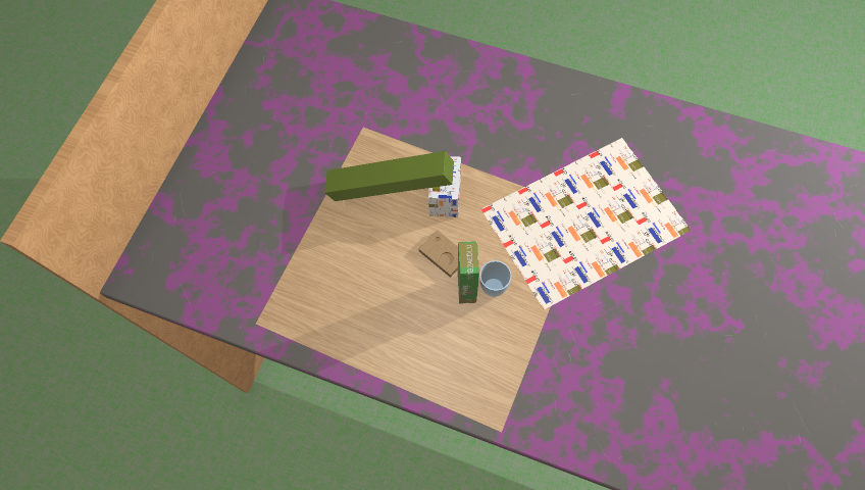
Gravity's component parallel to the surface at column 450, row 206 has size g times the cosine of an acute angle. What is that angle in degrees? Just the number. 0
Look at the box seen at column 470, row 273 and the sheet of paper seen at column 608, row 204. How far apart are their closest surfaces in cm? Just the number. 6.9
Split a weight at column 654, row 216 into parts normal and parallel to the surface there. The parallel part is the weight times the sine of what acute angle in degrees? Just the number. 0
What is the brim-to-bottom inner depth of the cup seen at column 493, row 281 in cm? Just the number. 6.0
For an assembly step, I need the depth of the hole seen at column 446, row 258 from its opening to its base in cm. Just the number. 0.3
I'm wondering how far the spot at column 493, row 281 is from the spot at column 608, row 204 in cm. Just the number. 25.0
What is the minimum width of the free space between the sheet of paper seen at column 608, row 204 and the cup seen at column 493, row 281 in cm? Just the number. 3.5
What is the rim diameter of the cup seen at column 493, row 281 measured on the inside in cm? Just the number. 4.7
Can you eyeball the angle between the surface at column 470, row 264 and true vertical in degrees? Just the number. 90
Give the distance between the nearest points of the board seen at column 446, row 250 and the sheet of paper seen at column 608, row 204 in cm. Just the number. 6.4
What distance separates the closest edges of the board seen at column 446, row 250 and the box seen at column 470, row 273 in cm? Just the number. 0.6
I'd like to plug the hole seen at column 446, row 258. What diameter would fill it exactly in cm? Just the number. 2.4
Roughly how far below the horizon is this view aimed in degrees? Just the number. 68
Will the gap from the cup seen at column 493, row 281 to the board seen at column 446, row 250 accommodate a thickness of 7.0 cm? no
